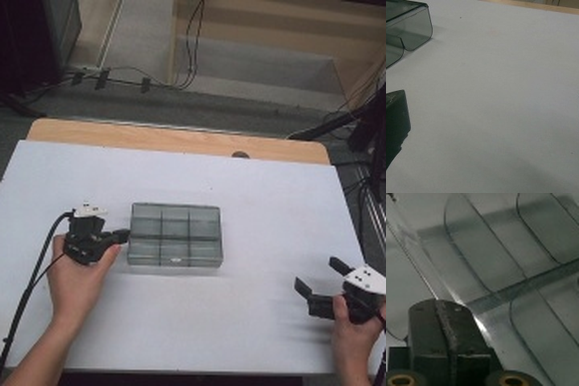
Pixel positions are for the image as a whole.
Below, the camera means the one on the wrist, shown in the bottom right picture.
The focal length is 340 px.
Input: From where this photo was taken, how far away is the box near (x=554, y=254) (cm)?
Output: About 21.1cm.
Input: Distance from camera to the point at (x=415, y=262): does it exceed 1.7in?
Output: Yes.
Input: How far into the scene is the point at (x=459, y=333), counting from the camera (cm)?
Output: About 8.7cm.
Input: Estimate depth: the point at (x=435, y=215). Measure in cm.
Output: About 17.5cm.
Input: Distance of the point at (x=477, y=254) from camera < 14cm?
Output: No.
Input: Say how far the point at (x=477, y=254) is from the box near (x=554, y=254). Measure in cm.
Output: About 5.0cm.
